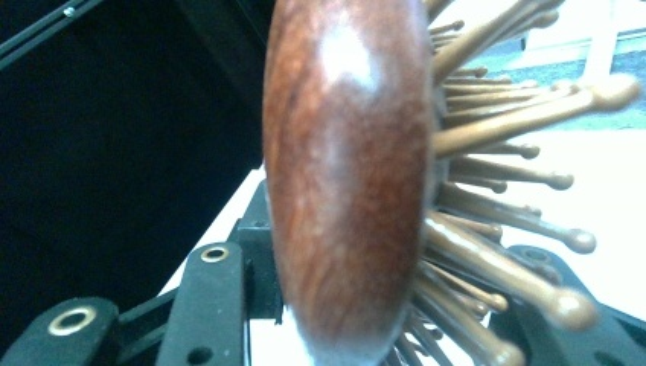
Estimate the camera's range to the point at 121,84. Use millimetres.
Approx. 996 millimetres
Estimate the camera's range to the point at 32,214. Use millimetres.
Approx. 922 millimetres
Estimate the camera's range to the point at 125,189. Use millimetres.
Approx. 1076 millimetres
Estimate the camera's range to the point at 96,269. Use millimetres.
Approx. 1052 millimetres
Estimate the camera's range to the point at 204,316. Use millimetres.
Approx. 60 millimetres
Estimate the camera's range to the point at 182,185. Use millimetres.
Approx. 1212 millimetres
